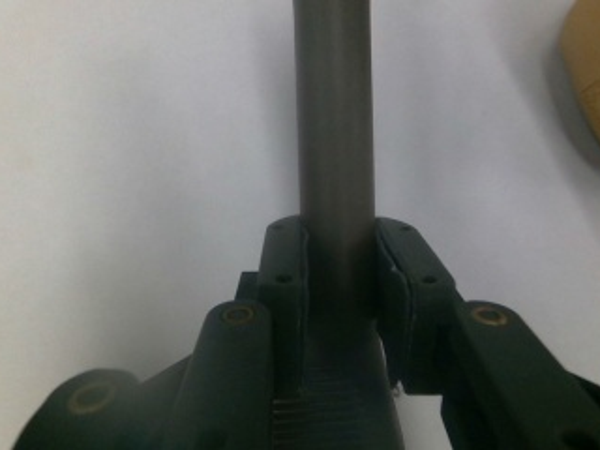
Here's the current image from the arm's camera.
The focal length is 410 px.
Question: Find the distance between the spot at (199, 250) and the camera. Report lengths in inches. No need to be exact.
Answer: 6 inches

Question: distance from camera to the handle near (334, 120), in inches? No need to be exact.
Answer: 3 inches

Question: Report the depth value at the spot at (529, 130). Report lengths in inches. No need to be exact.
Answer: 6 inches

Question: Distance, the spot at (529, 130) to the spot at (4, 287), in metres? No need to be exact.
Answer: 0.20 metres

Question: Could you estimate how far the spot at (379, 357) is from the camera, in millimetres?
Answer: 88 millimetres

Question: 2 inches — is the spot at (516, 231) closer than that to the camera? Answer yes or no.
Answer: no

